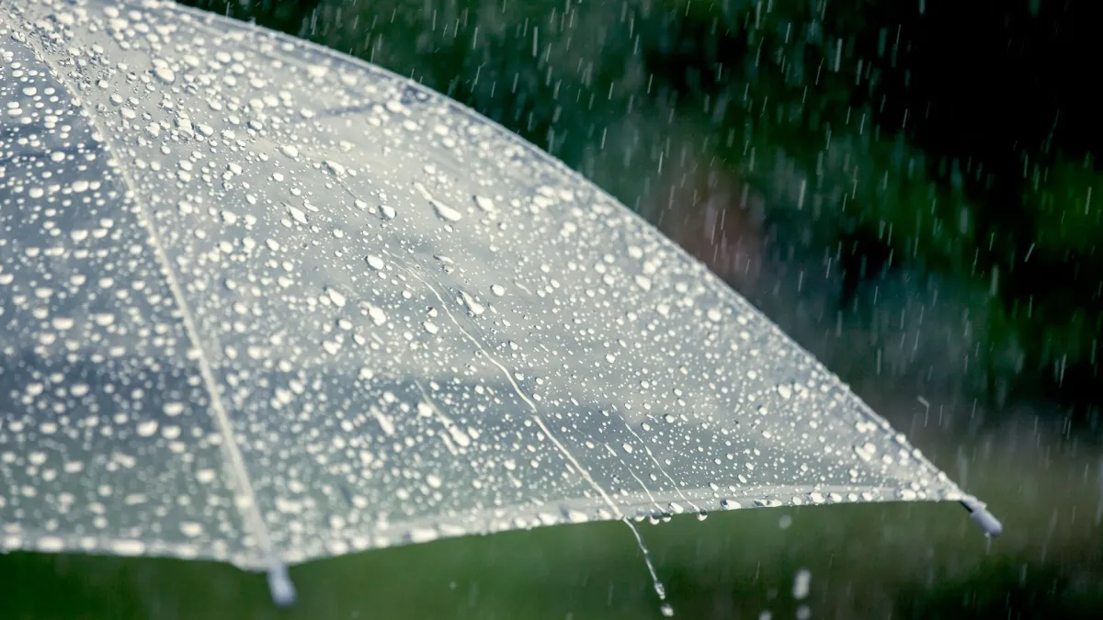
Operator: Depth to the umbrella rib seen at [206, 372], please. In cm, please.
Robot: Approximately 80.0 cm.
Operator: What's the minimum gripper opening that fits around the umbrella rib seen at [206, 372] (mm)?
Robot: The umbrella rib seen at [206, 372]: about 4 mm.
